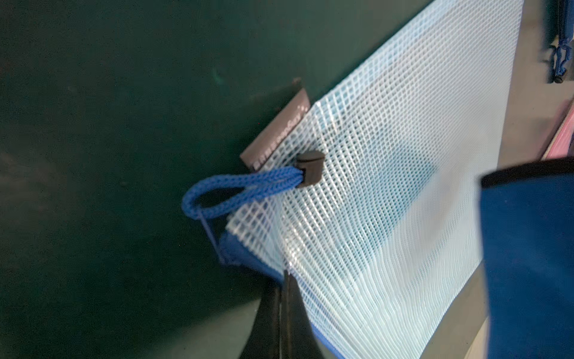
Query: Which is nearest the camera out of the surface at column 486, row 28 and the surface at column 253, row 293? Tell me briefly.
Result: The surface at column 253, row 293 is nearer the lens.
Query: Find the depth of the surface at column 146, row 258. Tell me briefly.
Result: About 62 millimeters from the camera.
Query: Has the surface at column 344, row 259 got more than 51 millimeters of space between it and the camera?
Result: Yes.
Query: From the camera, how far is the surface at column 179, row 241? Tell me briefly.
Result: Somewhere near 65 millimeters.
